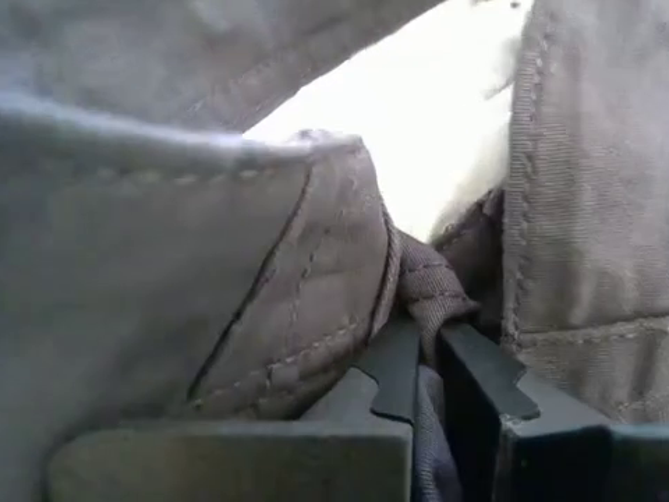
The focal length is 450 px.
Which of these is closer to the viewer: the dark grey garment at pixel (424, 292) or point (406, 393)? -> Point (406, 393)
How far do you reckon the dark grey garment at pixel (424, 292) is from point (443, 339)? -> Approx. 1.6 centimetres
What margin of depth does point (443, 339) have over point (268, 439)? -> Approx. 5.0 centimetres
I'm trying to figure out if point (600, 435) or point (463, 347) is closer to the camera. Which? -> Point (600, 435)
